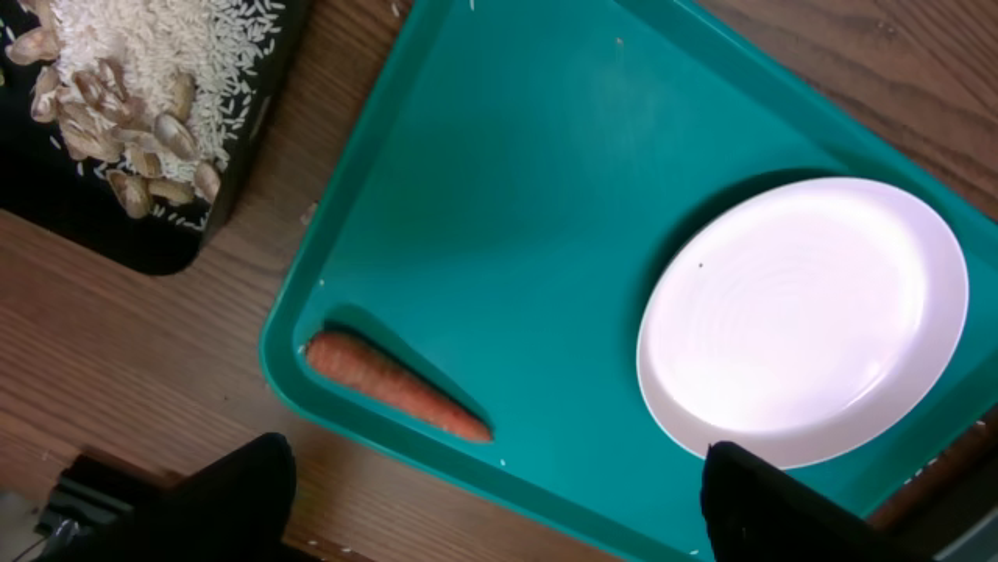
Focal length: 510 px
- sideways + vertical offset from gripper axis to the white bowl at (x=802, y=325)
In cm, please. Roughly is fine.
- 18 centimetres right; 9 centimetres down.
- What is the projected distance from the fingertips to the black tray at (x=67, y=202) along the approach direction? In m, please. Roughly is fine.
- About 0.18 metres.
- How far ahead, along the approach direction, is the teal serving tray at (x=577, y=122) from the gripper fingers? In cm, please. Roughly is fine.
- About 20 centimetres.
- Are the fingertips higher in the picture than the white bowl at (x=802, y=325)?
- No.
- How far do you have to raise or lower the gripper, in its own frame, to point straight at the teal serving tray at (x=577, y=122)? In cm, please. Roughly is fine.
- 3 centimetres up.
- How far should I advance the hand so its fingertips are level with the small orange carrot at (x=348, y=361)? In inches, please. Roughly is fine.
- About 6 inches.
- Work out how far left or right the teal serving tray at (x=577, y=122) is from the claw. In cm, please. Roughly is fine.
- 4 centimetres right.
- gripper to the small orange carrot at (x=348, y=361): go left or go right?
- Left.
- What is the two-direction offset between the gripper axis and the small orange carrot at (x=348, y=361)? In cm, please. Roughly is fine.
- 8 centimetres left; 9 centimetres down.
